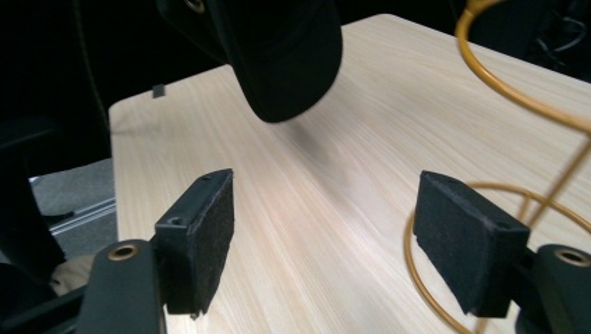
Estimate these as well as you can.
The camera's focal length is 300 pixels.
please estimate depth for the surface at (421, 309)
23.0 cm
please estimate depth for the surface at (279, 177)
35.1 cm
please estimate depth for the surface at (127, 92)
101.7 cm
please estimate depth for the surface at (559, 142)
33.2 cm
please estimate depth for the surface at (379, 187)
32.1 cm
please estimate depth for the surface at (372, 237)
28.0 cm
